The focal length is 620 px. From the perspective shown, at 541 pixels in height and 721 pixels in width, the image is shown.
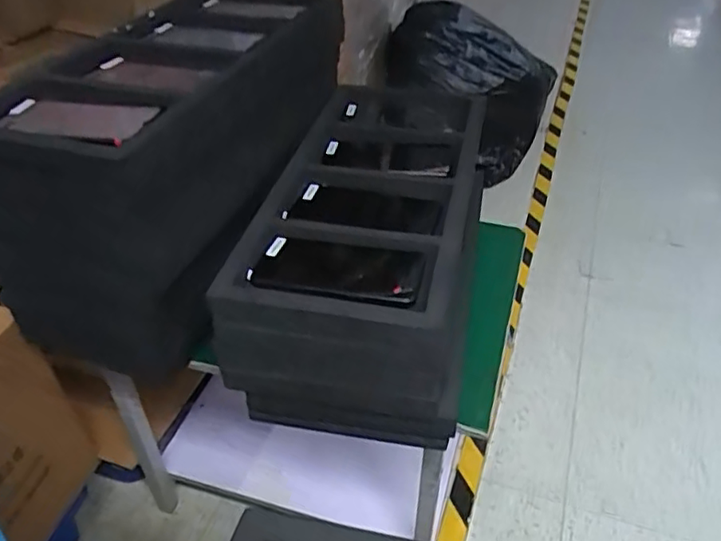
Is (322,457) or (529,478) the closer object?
(322,457)

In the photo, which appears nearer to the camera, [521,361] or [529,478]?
[529,478]

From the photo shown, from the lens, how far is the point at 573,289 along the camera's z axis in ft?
5.195

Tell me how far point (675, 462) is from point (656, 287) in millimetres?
578

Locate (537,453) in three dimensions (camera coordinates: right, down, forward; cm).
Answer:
(36.1, 37.2, 125.5)

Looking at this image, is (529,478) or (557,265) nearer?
(529,478)

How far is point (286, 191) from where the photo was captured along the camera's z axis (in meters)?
0.730

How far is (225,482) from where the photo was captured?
3.526 ft

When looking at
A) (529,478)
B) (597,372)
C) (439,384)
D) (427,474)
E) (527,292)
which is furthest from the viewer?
(527,292)

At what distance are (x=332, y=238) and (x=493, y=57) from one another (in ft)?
5.319

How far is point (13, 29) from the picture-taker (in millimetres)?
1049

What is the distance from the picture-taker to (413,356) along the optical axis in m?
0.556

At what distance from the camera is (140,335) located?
0.656 m

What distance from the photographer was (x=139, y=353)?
672mm

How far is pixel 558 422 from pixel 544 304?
360mm

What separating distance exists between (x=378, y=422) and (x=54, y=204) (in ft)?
1.262

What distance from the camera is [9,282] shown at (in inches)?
27.22

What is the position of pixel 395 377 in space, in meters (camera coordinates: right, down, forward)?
(0.032, 0.100, 0.577)

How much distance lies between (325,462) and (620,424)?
61.2 cm

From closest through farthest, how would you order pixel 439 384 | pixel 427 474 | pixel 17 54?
pixel 439 384, pixel 427 474, pixel 17 54

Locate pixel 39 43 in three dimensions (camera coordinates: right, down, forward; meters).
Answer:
(-0.546, -0.386, 1.049)

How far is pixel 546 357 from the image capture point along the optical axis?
1.408m

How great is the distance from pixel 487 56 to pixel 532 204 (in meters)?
0.566
